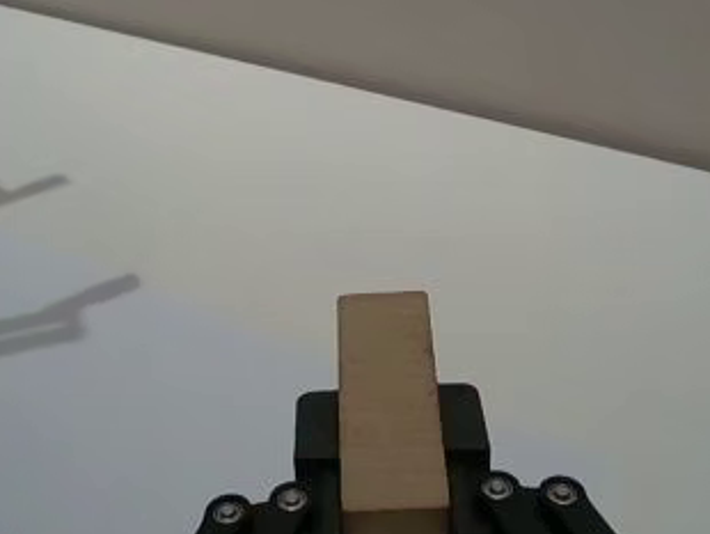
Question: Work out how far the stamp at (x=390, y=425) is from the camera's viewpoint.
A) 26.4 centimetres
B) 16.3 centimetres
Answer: B) 16.3 centimetres

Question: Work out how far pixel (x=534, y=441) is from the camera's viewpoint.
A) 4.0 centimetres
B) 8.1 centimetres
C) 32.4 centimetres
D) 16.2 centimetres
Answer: C) 32.4 centimetres

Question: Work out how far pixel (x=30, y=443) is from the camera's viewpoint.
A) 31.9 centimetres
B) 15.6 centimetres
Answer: A) 31.9 centimetres

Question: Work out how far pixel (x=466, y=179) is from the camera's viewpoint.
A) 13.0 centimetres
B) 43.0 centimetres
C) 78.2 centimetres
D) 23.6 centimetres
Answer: B) 43.0 centimetres

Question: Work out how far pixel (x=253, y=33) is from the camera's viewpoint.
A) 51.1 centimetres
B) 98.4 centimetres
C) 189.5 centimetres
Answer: A) 51.1 centimetres

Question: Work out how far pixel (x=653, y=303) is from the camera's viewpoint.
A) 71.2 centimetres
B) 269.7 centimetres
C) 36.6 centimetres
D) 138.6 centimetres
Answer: C) 36.6 centimetres

